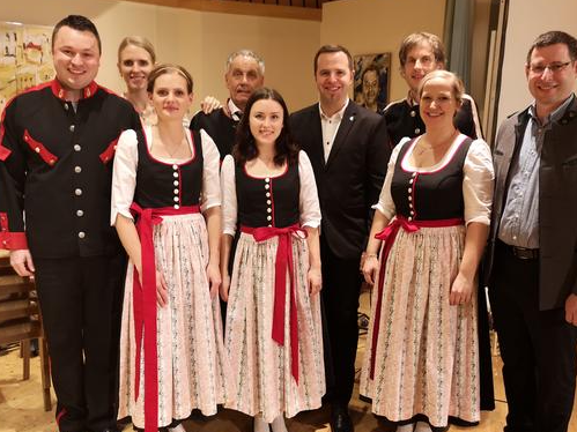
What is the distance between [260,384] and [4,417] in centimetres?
142

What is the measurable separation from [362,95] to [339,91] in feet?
8.79

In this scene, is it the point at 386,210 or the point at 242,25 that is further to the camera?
the point at 242,25

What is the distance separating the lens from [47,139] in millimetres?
2227

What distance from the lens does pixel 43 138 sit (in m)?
2.23

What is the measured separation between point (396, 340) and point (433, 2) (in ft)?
10.8

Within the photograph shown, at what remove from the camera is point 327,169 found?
250cm

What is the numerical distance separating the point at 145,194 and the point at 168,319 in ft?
1.68

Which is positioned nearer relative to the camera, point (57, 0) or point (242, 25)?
point (57, 0)

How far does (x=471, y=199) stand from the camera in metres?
2.05

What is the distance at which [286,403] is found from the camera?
2369 mm

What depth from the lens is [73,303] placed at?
7.72ft

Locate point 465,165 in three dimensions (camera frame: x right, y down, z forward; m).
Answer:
(0.68, -0.19, 2.07)

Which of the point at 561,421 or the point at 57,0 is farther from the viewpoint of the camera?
the point at 57,0

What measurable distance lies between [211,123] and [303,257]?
850 mm

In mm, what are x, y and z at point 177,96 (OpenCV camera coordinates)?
(-438, -472, 2169)

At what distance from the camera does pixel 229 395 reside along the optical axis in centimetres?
236

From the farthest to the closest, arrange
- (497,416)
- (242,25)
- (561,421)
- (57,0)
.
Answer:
(242,25), (57,0), (497,416), (561,421)

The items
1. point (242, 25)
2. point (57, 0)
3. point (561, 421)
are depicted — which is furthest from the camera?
point (242, 25)

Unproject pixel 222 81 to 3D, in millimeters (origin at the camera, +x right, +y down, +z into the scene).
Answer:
(-627, -1284, 5229)

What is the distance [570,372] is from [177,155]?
1746mm

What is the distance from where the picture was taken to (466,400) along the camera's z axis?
2180mm

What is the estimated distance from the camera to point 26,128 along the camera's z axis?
2.23m
